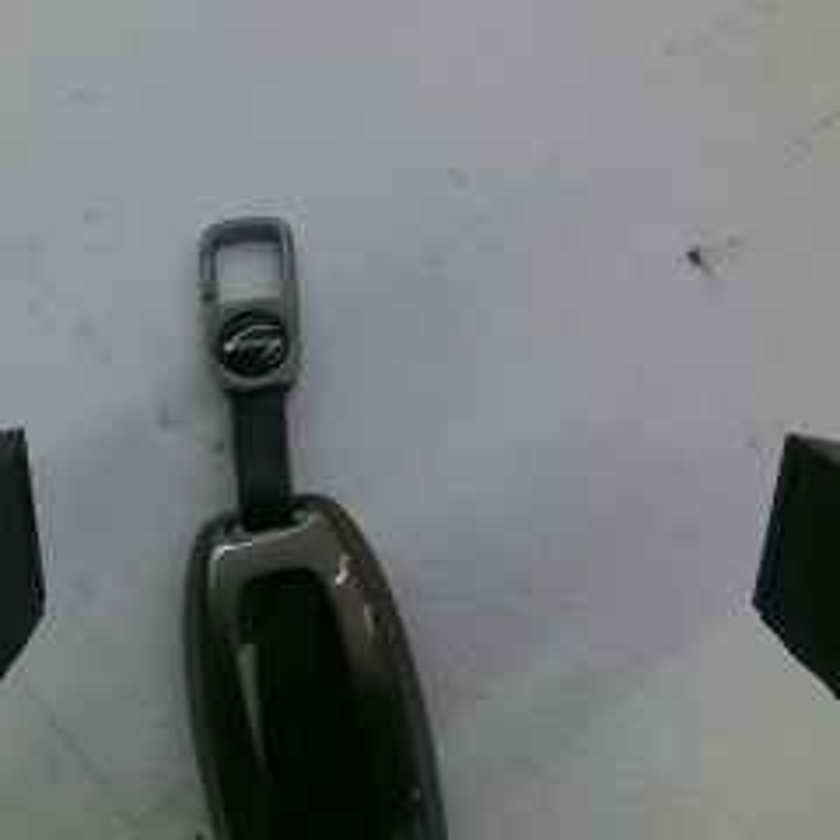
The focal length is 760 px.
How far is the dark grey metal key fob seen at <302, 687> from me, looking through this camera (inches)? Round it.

about 5 in

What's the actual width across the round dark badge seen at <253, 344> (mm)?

about 15 mm

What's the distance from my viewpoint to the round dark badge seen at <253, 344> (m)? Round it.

about 0.16 m

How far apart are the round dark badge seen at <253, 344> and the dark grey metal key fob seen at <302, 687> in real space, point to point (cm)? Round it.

about 7 cm

